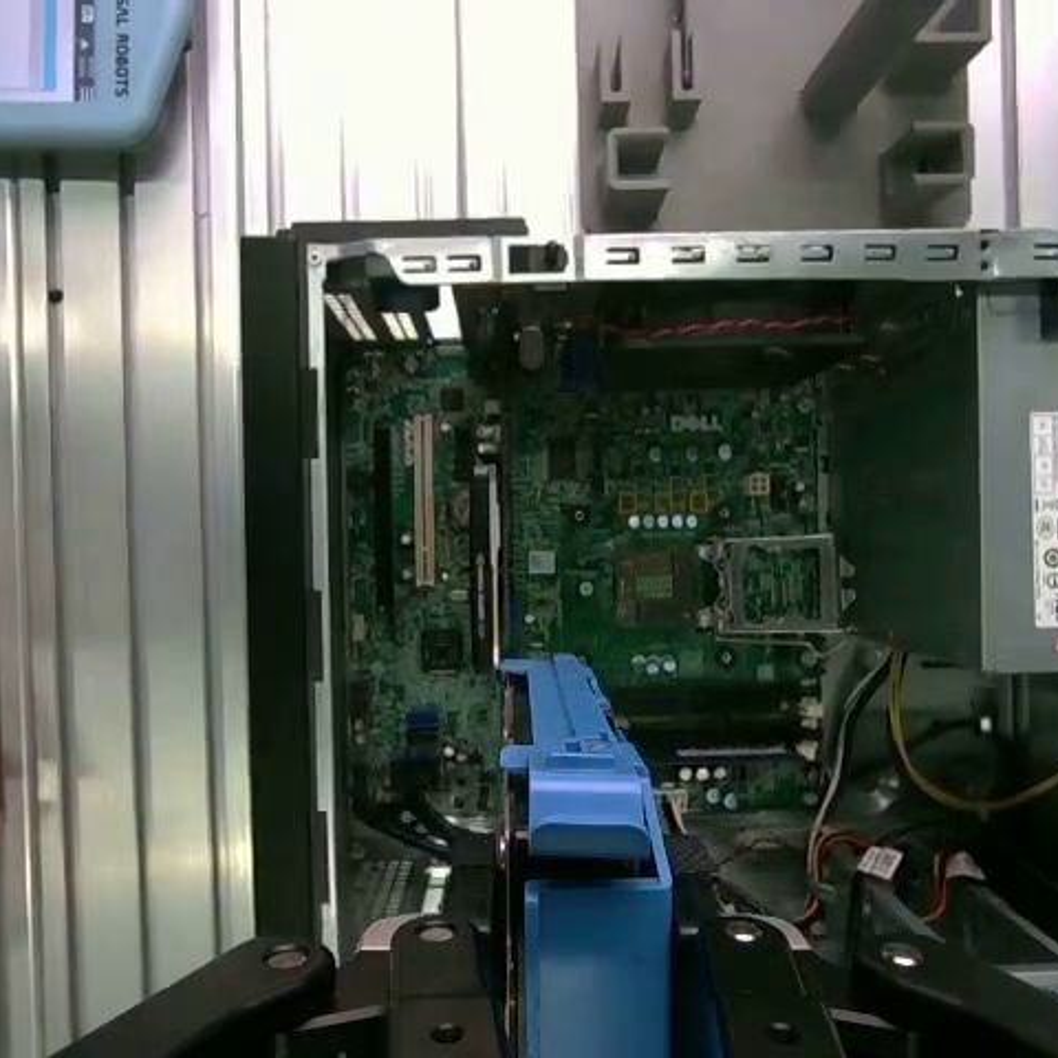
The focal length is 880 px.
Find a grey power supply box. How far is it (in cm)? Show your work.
Location: (1019, 505)
Endpoints: (1016, 285), (1016, 671)
Apparent size = 671 − 285 = 386 px
Actual size ≈ 13.8 cm
Depth = focal length × actual size ÷ apparent size = 880 × 13.8 ÷ 386 = 31.5 cm
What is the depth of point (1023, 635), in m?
0.312
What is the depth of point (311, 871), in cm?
29.7
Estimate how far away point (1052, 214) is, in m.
0.472
